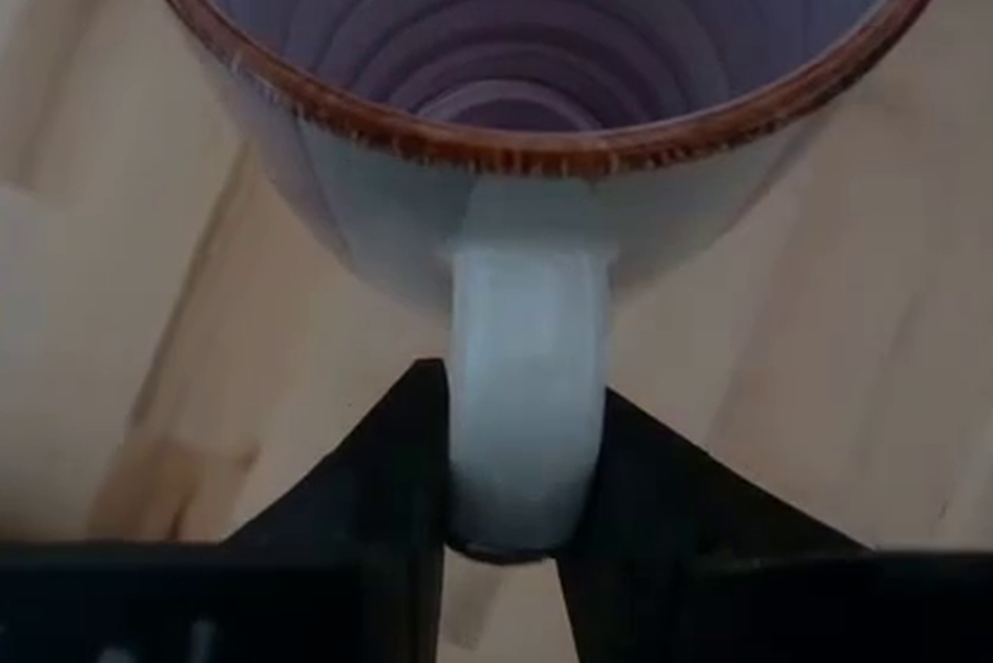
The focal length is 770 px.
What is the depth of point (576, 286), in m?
0.078
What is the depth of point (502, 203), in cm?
7.2
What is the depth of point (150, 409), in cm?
26.4
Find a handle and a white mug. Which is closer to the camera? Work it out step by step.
Handle: pixel (530, 250), depth ≈ 7.8 cm
White mug: pixel (535, 29), depth ≈ 13.9 cm
Compare the depths: 7.8 < 13.9
Answer: handle
